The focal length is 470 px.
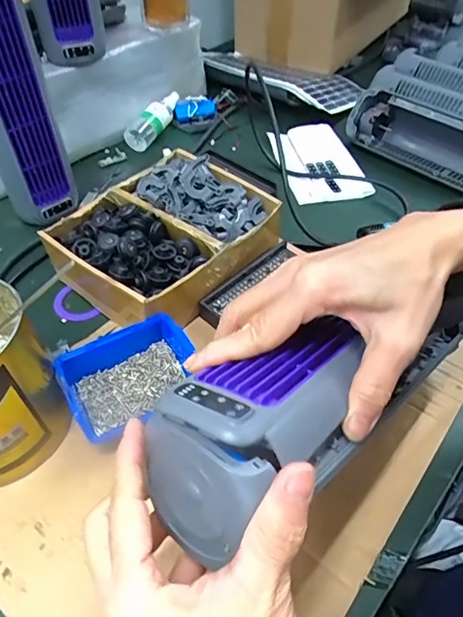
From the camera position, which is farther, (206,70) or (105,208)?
(206,70)

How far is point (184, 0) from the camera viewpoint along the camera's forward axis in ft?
2.31

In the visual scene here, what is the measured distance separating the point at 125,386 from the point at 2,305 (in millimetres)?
124

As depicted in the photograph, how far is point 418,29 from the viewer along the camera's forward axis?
1.16m

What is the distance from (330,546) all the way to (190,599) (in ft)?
0.65

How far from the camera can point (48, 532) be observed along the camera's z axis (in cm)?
35.1

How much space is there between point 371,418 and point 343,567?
155 millimetres

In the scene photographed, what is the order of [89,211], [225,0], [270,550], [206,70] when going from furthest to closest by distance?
[225,0]
[206,70]
[89,211]
[270,550]

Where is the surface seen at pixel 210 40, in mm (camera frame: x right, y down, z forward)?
(-46, -578, 1007)

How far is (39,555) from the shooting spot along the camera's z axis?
34.0 cm

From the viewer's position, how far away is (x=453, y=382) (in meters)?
0.44

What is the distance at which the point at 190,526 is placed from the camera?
23.1cm

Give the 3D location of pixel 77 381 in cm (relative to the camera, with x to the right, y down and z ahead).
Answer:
(-14.0, 6.6, 42.2)

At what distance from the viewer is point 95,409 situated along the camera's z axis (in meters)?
0.40

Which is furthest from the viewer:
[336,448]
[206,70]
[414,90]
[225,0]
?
[225,0]

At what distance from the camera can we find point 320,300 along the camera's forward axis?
9.53 inches

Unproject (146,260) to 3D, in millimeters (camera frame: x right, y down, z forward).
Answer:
(-83, -47, 454)

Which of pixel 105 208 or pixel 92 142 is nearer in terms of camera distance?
pixel 105 208

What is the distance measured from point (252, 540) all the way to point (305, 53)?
956 mm

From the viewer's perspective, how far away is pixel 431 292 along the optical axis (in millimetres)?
249

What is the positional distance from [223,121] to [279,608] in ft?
2.38

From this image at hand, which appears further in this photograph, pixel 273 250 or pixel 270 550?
pixel 273 250

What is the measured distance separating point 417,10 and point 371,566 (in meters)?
1.35
